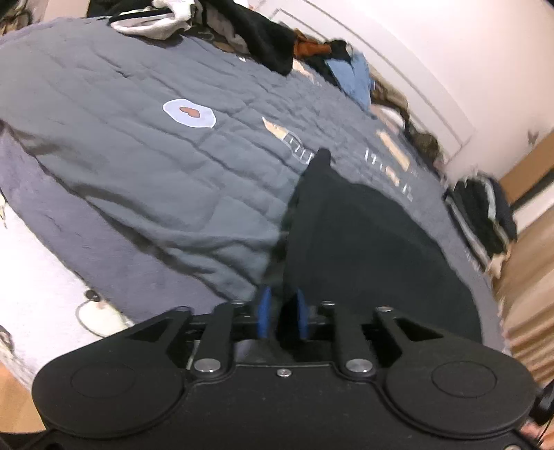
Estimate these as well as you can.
Q1. how far apart the surface at <351, 322> and the surface at <314, 330>
A1. Looks like 0.017 m.

Q2. Distance of the surface at <356, 104> from the lens?
A2. The camera is 1.038 m from the surface at <356, 104>.

Q3. The surface at <118, 261> — depth?
A3. 0.166 m.

Q4. Where along the depth axis is the surface at <314, 330>, counting from the camera?
A4. 0.098 m or so.

Q5. How much depth separates the surface at <351, 322> from the surface at <391, 138>?
A5. The gap is 0.987 m.

